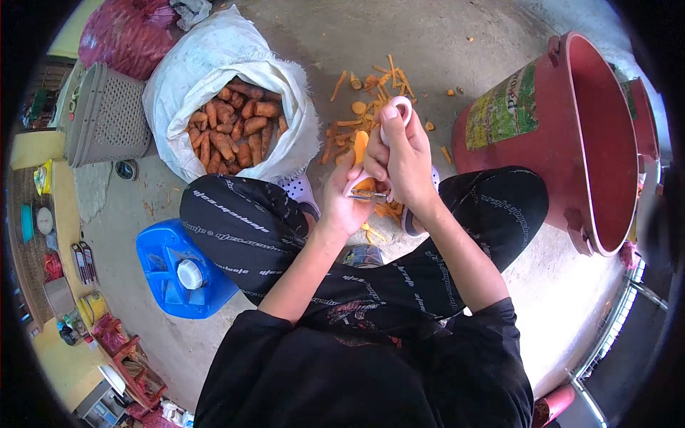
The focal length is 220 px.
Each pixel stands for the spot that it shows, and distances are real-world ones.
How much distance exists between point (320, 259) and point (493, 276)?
252 mm

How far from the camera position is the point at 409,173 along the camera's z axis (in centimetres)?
21.8

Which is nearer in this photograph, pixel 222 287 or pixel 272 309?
pixel 272 309

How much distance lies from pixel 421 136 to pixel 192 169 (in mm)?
631

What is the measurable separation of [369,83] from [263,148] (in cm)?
41.2

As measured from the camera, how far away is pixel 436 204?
0.24 metres

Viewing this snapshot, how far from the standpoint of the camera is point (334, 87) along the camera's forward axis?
0.64 metres

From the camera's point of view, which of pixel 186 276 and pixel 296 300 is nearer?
pixel 296 300

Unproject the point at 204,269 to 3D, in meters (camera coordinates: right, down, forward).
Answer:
(-0.335, 0.131, 0.439)

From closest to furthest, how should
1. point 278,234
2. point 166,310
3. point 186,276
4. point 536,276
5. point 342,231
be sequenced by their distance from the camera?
point 342,231, point 278,234, point 186,276, point 166,310, point 536,276

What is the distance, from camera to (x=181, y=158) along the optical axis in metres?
0.52

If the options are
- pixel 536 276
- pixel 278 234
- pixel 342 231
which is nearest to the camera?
pixel 342 231

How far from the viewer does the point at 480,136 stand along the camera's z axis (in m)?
0.43

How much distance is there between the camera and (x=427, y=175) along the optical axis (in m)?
0.23

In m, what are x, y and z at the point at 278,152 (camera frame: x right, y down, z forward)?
(-0.173, -0.163, 0.546)

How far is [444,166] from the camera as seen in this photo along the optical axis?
66.4cm

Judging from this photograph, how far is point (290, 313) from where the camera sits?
12.07 inches

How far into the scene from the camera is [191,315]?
0.43m

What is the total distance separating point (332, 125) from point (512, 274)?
0.96m

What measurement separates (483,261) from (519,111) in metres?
0.28

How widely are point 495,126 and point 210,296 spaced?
77.2 centimetres

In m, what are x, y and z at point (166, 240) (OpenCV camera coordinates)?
(-0.431, 0.062, 0.402)
